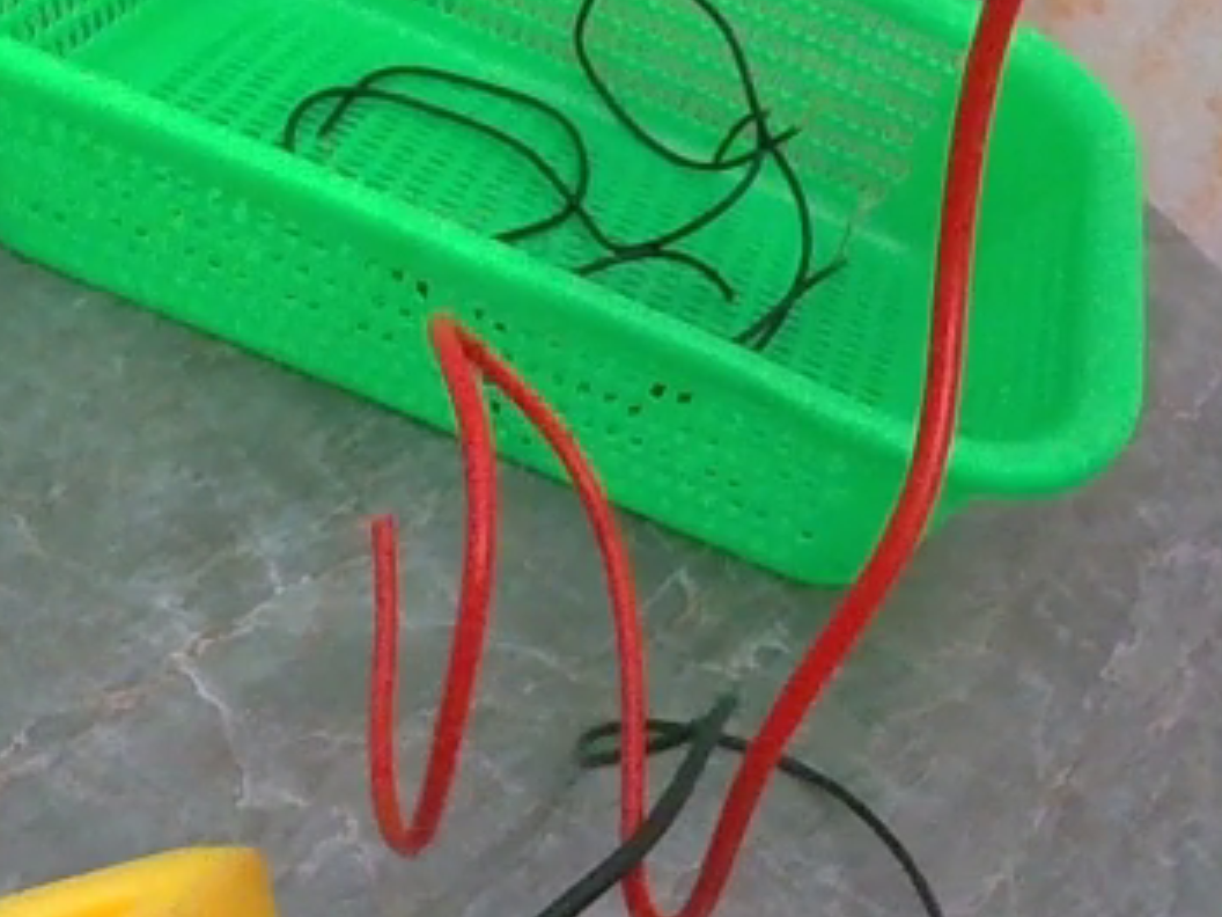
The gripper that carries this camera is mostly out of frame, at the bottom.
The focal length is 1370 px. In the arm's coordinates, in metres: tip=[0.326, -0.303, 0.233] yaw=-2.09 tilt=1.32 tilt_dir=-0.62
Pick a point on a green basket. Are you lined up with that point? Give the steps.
Green basket: at (1095, 265)
Going straight down, the gripper lands: below the image
Gap right in the image ~ 0.157 m
Gap up in the image ~ 0.299 m
Image right, in the arm's axes = (cos(yaw), sin(yaw)) = (cos(-2.09), sin(-2.09)) = (-0.496, -0.868)
Image up, in the arm's axes = (-sin(yaw), cos(yaw)) = (0.868, -0.496)
Move = gap right * image right + gap up * image up = 0.157 * (-0.496, -0.868) + 0.299 * (0.868, -0.496) = (0.182, -0.285) m
Goal = tip + move = (0.326, -0.303) + (0.182, -0.285) = (0.508, -0.588) m
Distance to move = sqrt(0.182**2 + (-0.285)**2) = 0.338 m
Lined up (within 0.02 m)? 0.338 >= 0.02, so no
